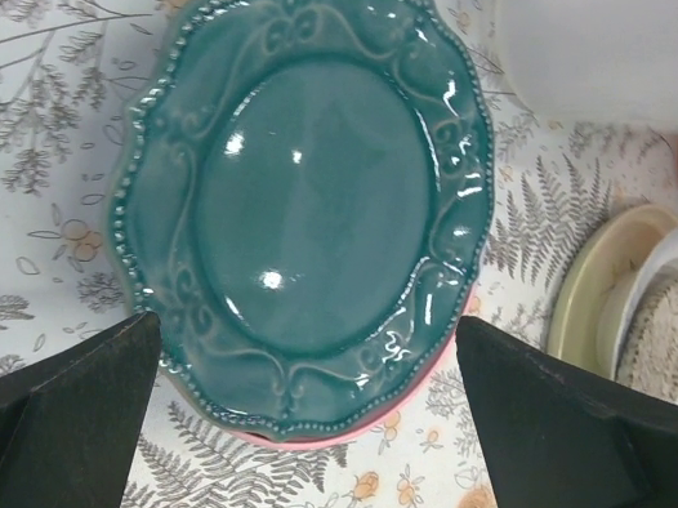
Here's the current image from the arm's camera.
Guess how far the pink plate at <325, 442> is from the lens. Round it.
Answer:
0.24 metres
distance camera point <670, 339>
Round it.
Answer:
0.44 metres
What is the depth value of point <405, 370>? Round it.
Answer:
0.27 metres
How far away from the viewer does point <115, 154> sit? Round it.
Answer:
0.20 metres
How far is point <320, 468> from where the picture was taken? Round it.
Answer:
0.29 metres
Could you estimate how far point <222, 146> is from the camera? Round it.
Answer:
0.19 metres
